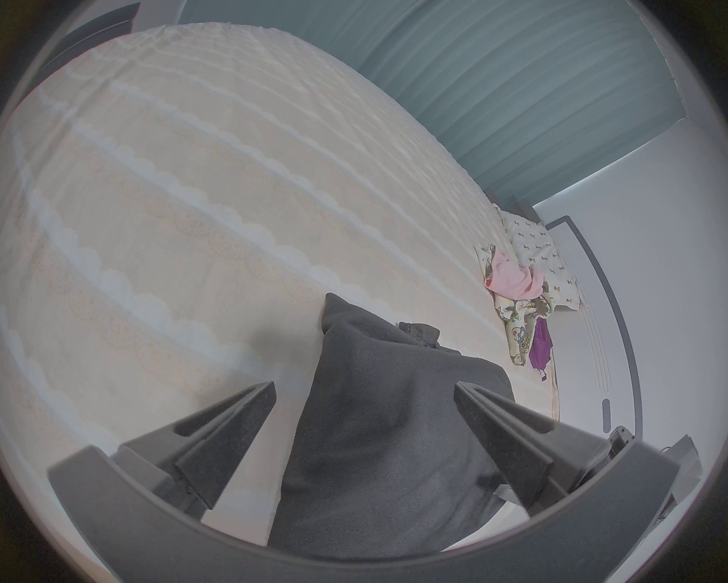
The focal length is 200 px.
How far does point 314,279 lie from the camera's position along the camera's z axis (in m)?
0.143

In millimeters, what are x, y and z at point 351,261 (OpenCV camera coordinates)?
(-10, -27, 171)

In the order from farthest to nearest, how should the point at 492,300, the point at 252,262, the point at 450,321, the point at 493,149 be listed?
the point at 493,149 → the point at 492,300 → the point at 450,321 → the point at 252,262

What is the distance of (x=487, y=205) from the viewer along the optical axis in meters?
0.876

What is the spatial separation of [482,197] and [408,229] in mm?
979

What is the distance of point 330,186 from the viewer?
18.9 cm

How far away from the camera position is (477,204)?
707 millimetres

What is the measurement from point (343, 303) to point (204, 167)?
0.511 feet

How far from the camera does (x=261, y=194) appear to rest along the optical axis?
137mm

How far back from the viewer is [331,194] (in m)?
0.185

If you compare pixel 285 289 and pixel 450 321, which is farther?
pixel 450 321

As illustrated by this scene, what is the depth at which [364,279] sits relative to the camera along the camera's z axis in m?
0.172

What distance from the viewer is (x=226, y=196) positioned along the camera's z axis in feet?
0.388

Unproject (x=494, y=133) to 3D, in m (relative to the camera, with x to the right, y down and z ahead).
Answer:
(0.884, -1.074, 0.941)

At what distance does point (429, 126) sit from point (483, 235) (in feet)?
3.494

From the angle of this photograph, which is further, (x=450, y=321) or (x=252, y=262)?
(x=450, y=321)

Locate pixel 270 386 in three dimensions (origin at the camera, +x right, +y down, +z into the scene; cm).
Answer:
(-4.6, 4.6, 8.6)

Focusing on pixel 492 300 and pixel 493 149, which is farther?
pixel 493 149

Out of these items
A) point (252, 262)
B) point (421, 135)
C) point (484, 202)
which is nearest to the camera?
point (252, 262)

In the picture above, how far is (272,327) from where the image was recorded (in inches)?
4.45

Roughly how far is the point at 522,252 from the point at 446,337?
3.309 ft

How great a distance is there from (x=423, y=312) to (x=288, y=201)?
0.172m

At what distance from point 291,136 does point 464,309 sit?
0.324 metres
